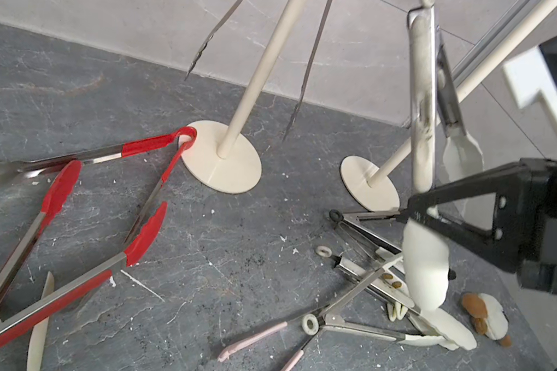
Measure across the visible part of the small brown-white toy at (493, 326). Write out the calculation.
Physical span ≈ 9.5 cm
Endpoints: (474, 293), (504, 345)
Span in pixels = √((504 - 474)² + (345 - 293)²) = 60 px
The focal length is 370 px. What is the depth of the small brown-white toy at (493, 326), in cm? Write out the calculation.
Distance from the camera = focal length × physical span / span in pixels = 370 × 9.5 / 60 = 58.6 cm
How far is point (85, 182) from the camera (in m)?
0.447
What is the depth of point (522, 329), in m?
0.671
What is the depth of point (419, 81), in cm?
26.4
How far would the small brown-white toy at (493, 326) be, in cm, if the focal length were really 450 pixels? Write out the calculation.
Distance from the camera = focal length × physical span / span in pixels = 450 × 9.5 / 60 = 71.2 cm
